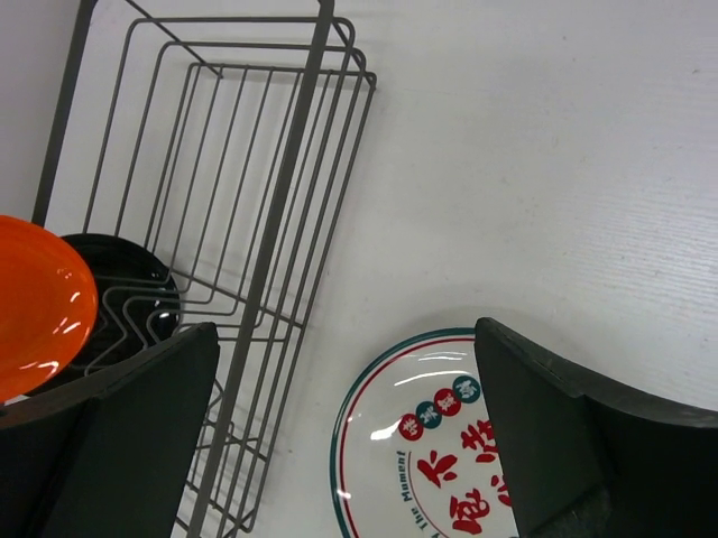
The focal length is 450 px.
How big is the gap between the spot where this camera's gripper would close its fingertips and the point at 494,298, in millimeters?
162

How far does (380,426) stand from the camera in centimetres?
31.1

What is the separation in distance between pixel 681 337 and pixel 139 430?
26.0 cm

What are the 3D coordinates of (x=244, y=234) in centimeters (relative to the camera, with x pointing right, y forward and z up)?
(-10.4, 39.4, 3.3)

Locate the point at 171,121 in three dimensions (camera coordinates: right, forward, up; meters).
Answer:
(-0.196, 0.454, 0.156)

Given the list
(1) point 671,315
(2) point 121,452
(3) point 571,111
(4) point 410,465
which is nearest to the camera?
(2) point 121,452

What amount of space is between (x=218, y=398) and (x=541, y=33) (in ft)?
1.23

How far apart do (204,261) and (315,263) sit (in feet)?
0.42

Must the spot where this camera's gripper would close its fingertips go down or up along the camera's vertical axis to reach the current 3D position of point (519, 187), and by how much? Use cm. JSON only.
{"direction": "up", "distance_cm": 7.3}

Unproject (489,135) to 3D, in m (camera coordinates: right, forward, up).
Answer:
(0.085, 0.292, 0.091)

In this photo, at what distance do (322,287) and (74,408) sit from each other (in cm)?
27.3

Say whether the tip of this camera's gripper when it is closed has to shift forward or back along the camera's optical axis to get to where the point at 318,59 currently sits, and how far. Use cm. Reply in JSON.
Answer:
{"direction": "forward", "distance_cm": 8.3}

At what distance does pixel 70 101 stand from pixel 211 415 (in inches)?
17.80

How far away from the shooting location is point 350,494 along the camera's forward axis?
30.9 cm

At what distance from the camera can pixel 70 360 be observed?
328 millimetres

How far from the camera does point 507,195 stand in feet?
0.93

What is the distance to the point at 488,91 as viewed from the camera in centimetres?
29.5

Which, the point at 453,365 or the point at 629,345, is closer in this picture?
the point at 629,345

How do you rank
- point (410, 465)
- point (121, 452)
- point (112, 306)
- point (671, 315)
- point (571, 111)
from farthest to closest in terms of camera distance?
point (112, 306)
point (410, 465)
point (571, 111)
point (671, 315)
point (121, 452)

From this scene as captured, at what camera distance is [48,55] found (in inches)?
22.54

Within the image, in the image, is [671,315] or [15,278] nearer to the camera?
[671,315]

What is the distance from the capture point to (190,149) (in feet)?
1.43

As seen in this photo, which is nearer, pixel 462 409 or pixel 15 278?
pixel 462 409

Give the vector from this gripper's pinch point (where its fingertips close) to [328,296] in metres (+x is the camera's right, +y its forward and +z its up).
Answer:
(-0.020, 0.197, 0.000)

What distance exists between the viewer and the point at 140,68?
487mm

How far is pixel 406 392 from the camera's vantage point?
303 millimetres

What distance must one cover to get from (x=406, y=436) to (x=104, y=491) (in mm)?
244
